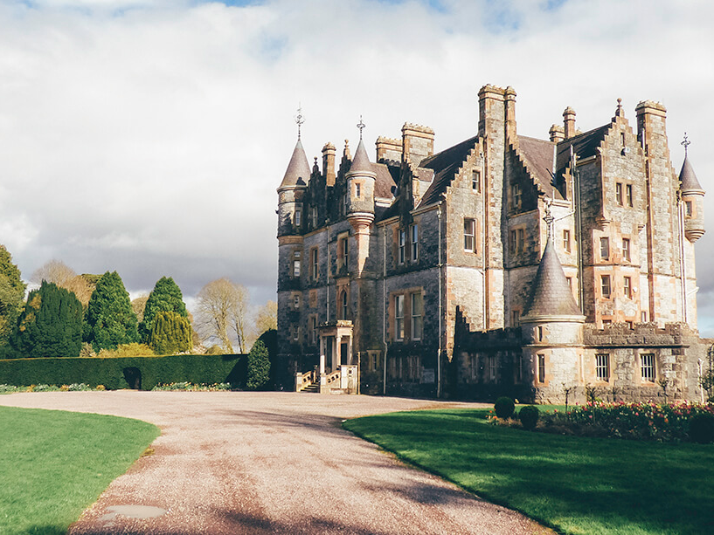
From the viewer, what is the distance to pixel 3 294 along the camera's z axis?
66433mm

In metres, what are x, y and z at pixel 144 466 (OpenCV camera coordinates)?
(-4.08, 3.83, 13.52)

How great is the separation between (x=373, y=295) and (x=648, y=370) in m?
16.8

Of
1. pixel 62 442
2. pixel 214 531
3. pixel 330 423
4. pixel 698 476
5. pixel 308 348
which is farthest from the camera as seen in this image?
pixel 308 348

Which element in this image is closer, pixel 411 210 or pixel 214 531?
pixel 214 531

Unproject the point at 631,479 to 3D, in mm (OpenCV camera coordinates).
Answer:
(4384, 3395, 11483)

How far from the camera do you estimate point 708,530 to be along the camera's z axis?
349 inches

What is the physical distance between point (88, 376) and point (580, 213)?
34047mm

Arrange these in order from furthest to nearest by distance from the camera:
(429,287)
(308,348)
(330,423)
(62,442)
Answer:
(308,348) → (429,287) → (330,423) → (62,442)

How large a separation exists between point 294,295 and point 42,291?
80.5 ft

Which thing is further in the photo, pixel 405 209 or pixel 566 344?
pixel 405 209

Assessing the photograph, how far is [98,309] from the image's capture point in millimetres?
70404

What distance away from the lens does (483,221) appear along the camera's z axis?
38181 mm

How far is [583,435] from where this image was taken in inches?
686

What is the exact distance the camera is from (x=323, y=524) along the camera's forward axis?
923 cm

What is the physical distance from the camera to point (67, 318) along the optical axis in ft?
192

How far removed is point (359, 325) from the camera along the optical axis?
41772 millimetres

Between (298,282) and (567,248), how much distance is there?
1969cm

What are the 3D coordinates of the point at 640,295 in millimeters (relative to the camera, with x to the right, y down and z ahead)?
(14583, 1441, 37032)

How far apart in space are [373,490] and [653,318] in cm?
3050

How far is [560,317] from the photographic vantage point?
30104 millimetres

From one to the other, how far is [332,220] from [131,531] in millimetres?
37352
